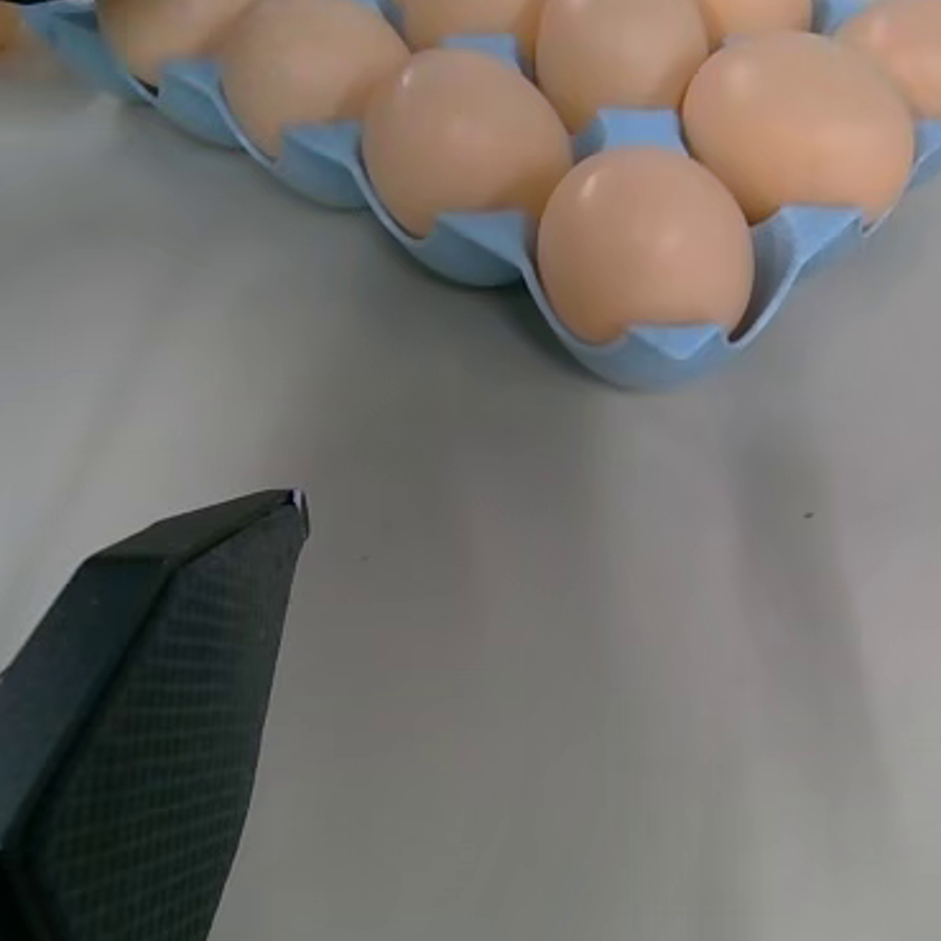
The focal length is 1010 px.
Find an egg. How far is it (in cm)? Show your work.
Pixel: (796, 116)
Endpoints: (684, 128), (911, 123)
Apparent size = sqrt((911 - 684)^2 + (128 - 123)^2) = 227 px
Physical size ≈ 4.7 cm
Depth = focal length * physical size / apparent size = 1010 * 4.7 / 227 = 20.9 cm
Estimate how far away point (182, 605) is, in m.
0.07
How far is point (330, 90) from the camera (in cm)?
21.6
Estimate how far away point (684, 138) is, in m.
0.22
